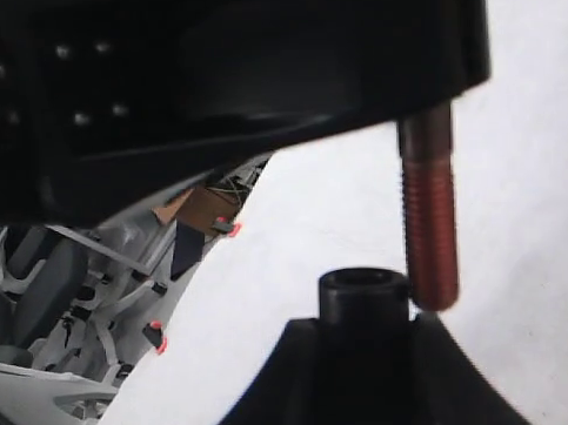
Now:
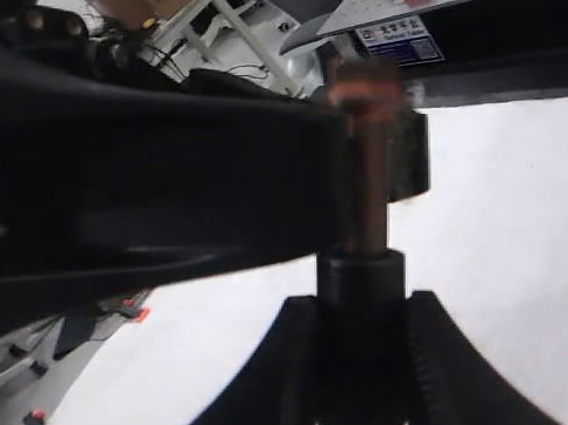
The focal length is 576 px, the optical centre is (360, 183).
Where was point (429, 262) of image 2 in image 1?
[516, 146]
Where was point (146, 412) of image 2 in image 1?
[248, 318]
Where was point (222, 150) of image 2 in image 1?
moved
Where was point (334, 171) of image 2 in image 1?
moved
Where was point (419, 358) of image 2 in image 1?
on the gripper
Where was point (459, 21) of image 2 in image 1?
out of view
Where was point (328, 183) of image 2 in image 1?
moved
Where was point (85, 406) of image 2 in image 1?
[193, 317]
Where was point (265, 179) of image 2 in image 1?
moved
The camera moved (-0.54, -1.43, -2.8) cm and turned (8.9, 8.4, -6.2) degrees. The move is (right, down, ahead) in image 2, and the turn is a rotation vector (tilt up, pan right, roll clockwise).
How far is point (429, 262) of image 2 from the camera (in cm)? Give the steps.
Same point in image 1: (516, 146)
Lens distortion: small
Corrected for the turn = (516, 146) rotated by (-8.9, -8.4, 6.2) degrees = (427, 248)
Disparity in y = 248 − 262 = -14 px
Pixels from centre = 248 − 183 = 65 px
Depth = (focal length × move down − pixels from centre × move ahead) / disparity = (576 × (-1.43) − 65 × (-2.8)) / (-14) = (-823.68 − (-182)) / (-14) = -641.68 / (-14) = 45.8 cm
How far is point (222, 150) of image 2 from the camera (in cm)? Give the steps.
Same point in image 1: it moved, so can't triangulate
Depth ≈ 9.1 cm
